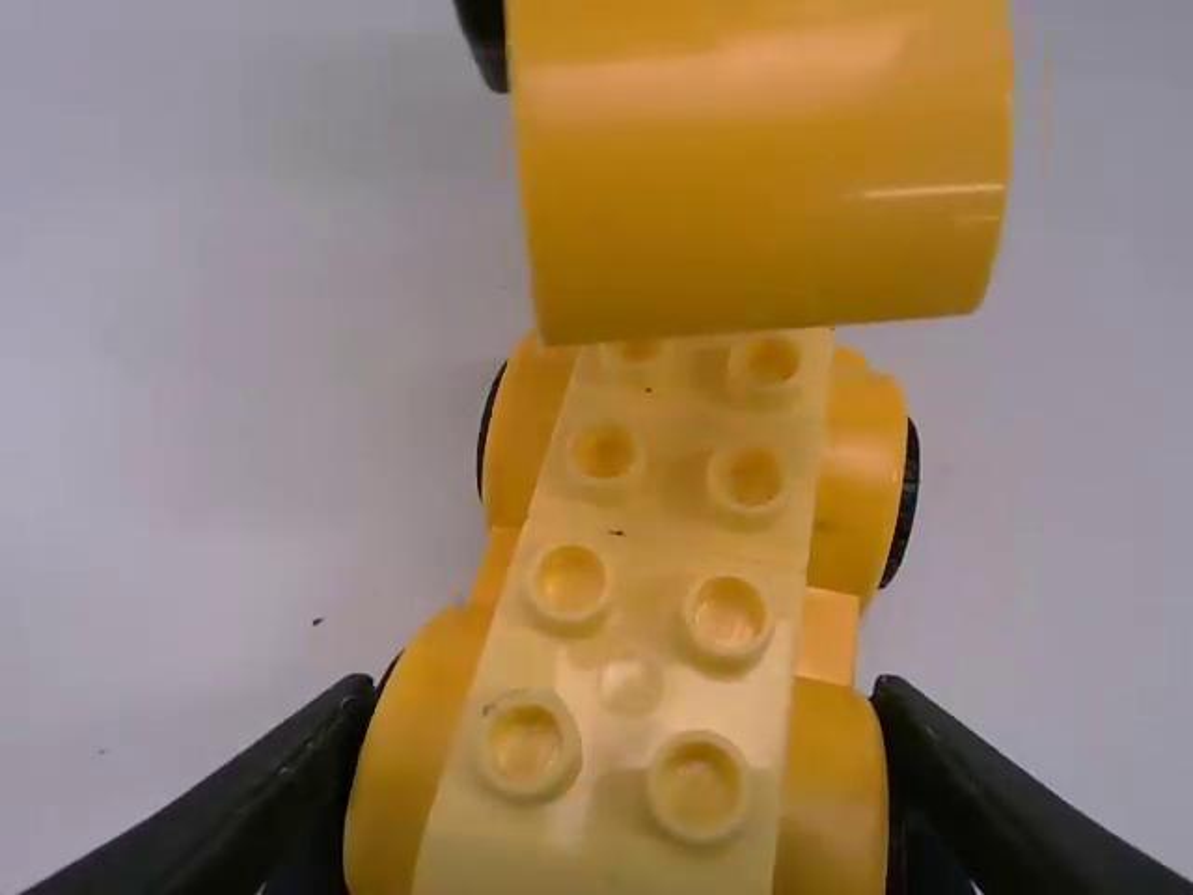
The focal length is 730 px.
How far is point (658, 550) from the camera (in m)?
0.070
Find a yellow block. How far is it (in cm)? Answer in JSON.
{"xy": [742, 163], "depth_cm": 4.7}
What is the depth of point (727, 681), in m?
0.065
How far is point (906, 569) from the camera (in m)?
0.118
